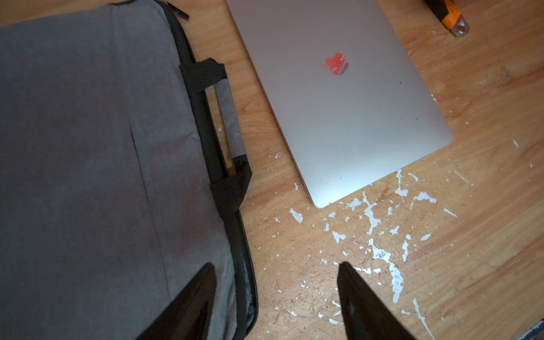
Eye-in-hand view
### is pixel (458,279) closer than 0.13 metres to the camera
No.

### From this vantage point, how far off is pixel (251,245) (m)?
0.22 metres.

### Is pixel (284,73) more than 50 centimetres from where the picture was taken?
No.

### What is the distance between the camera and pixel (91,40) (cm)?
22 centimetres.

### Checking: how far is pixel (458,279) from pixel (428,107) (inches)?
8 inches.

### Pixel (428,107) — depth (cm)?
27 centimetres.

